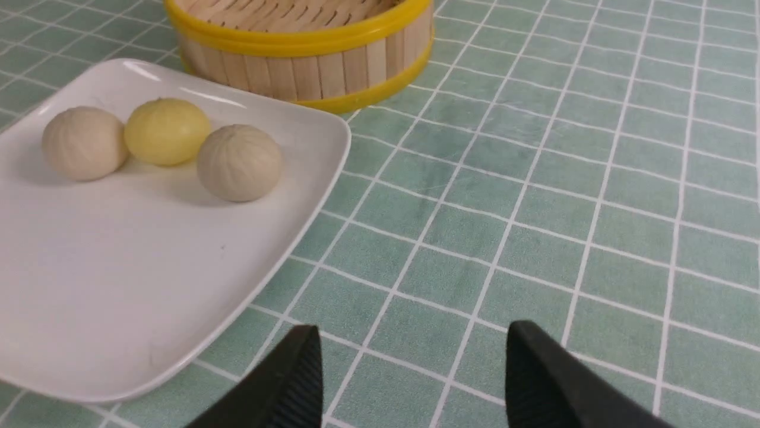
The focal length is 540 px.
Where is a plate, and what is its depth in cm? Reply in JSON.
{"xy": [119, 285], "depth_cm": 30.6}
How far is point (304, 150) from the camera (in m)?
0.38
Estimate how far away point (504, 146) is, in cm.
39.1
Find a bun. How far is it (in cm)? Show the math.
Pixel: (238, 162)
Edges: (196, 163), (282, 163)
Apparent size = 282 − 196 = 86 px
Physical size ≈ 5.1 cm
Depth = focal length × physical size ÷ apparent size = 540 × 5.1 ÷ 86 = 32.0 cm
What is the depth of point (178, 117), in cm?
35.1
